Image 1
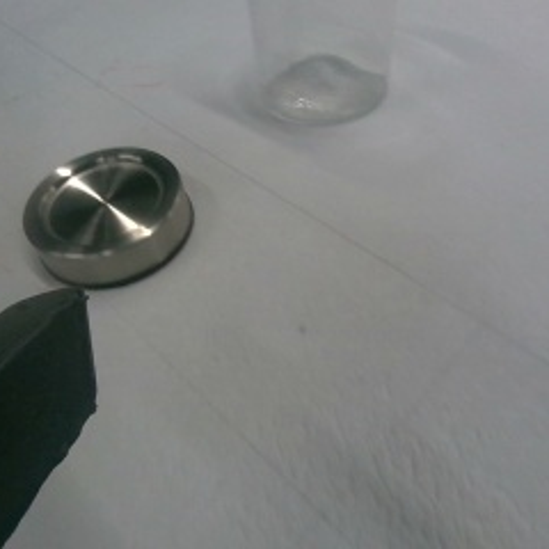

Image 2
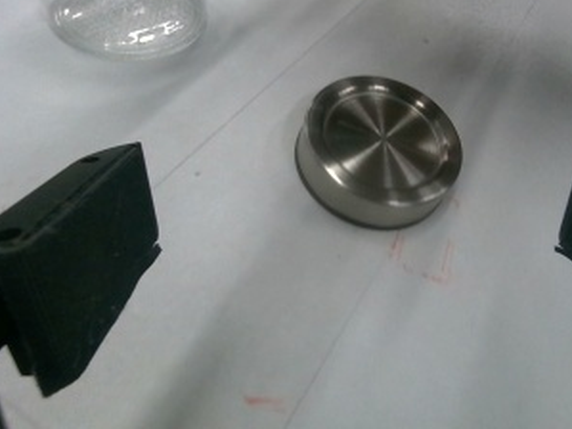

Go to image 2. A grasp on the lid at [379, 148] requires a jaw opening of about 69 millimetres.
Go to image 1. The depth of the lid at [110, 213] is 219 millimetres.
